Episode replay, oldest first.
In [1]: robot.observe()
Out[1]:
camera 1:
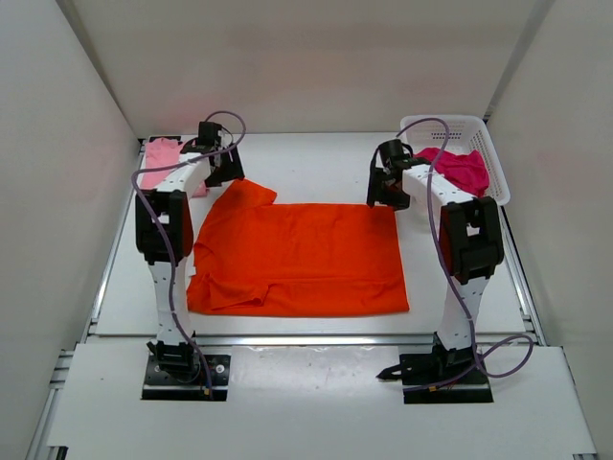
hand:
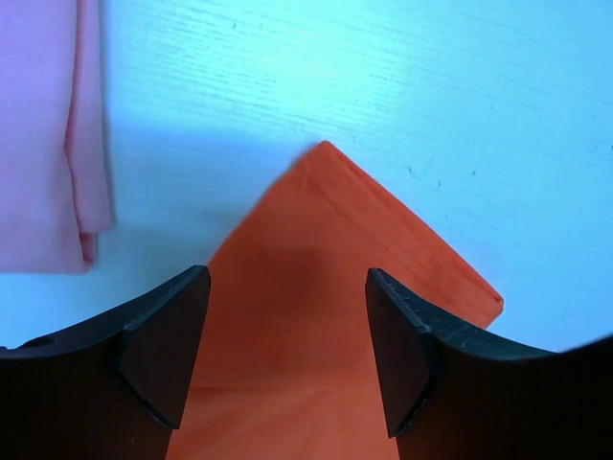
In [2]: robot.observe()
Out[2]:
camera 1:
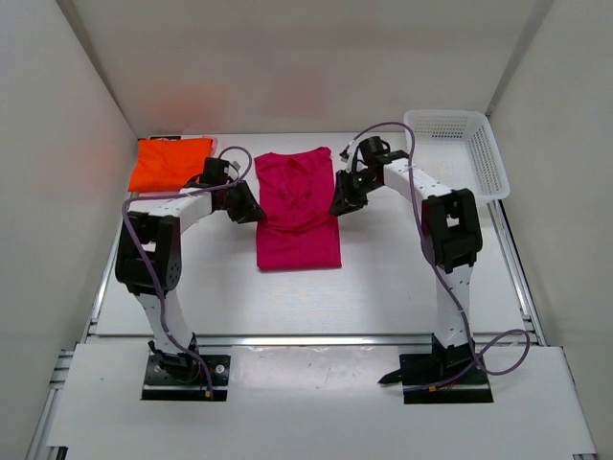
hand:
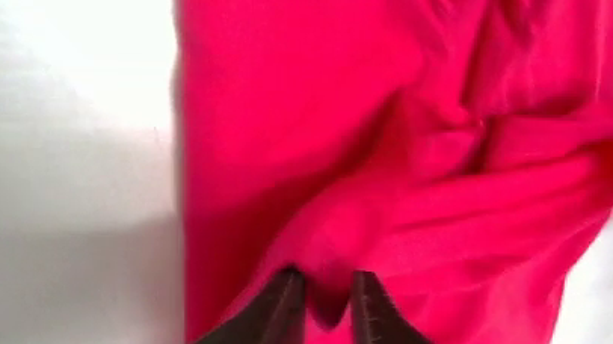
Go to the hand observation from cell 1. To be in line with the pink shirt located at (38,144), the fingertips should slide 9.2 cm to the left.
